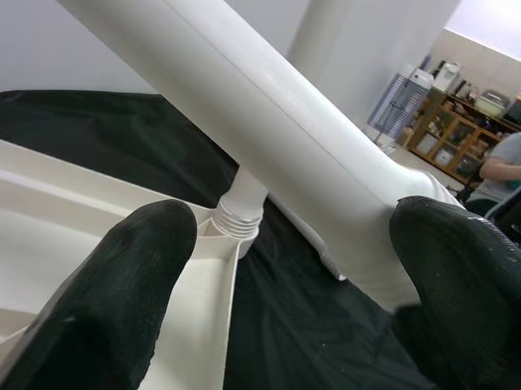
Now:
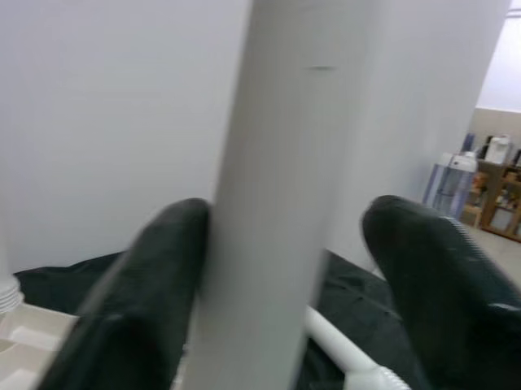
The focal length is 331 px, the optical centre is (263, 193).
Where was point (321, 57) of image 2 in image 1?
out of view
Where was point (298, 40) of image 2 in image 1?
out of view
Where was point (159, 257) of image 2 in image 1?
on the gripper
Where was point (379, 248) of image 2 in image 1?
on the gripper
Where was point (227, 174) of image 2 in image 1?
moved
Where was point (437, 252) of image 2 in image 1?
on the gripper
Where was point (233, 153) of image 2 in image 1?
moved
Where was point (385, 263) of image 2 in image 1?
on the gripper
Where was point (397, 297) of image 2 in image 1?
on the gripper
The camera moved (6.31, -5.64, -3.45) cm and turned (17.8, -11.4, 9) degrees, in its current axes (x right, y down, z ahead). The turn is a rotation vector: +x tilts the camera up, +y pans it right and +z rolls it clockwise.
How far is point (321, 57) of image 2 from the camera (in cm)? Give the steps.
In image 1: out of view, so can't triangulate
Depth ≈ 7.0 cm
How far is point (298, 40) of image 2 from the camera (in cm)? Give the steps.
In image 1: out of view, so can't triangulate
Depth ≈ 7.1 cm
